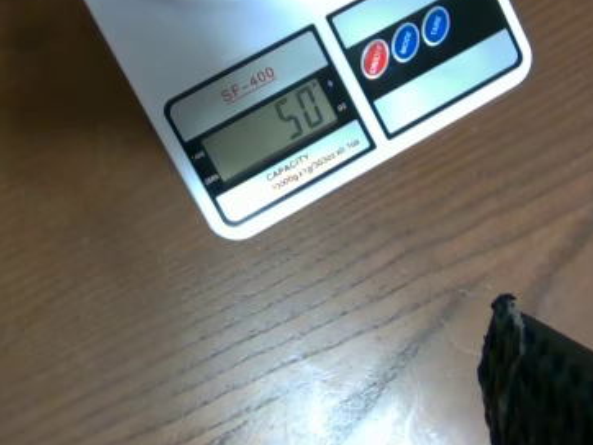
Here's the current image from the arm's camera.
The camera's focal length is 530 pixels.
[request] I need the distance from the fingertips to the scale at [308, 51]. I need it in centimetres. Return JSON.
[reply] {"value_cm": 14.2}
